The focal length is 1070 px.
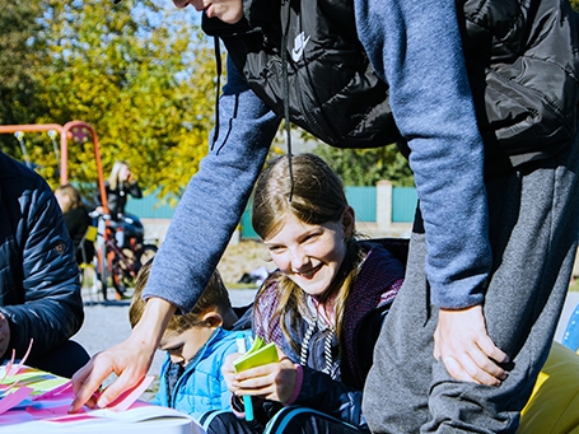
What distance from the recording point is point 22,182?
3.25 meters

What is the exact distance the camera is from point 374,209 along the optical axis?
26.9m

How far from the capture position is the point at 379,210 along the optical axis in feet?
84.7

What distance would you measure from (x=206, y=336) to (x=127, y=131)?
1297 centimetres

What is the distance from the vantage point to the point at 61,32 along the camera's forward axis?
1674 cm

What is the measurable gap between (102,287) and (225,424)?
891cm

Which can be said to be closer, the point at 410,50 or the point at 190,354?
the point at 410,50

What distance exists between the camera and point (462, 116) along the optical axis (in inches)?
74.8

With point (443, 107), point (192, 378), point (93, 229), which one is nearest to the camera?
point (443, 107)

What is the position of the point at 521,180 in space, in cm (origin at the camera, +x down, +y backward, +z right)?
(-7, -209, 44)

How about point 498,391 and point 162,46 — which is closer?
point 498,391

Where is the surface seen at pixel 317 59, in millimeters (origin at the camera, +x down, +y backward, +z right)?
(-292, -1989, 51)

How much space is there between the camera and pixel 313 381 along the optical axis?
9.15 ft

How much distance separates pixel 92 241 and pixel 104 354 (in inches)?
428

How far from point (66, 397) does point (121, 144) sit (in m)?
14.2

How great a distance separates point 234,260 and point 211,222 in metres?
13.6

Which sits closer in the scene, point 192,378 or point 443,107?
point 443,107

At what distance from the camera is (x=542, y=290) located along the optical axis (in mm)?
2094

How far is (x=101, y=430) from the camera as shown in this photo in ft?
5.68

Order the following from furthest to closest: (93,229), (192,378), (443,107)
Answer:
1. (93,229)
2. (192,378)
3. (443,107)

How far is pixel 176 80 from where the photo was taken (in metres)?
15.9

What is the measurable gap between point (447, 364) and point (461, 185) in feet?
1.19

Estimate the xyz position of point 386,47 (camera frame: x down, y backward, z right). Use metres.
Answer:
(-0.30, -1.90, 0.17)
